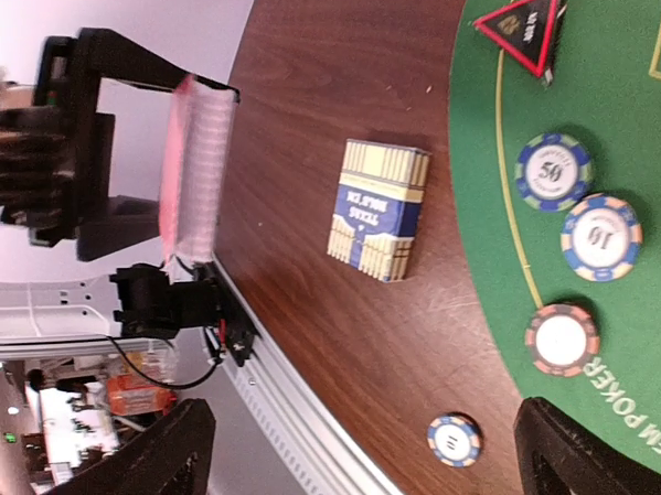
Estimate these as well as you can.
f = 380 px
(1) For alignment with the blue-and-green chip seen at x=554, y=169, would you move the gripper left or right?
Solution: right
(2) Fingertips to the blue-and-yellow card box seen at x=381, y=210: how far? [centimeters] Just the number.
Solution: 17.3
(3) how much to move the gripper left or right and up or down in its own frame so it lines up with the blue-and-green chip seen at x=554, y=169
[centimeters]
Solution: right: 9.5; up: 4.7
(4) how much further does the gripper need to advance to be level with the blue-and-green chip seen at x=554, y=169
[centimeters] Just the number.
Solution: 10.2
